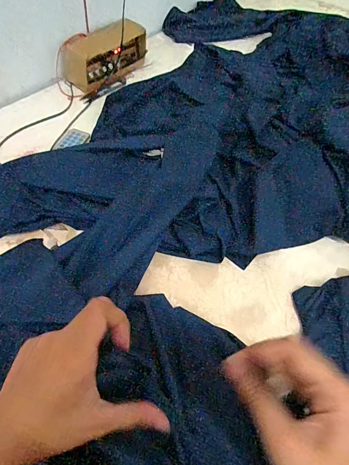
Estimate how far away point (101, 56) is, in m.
0.657
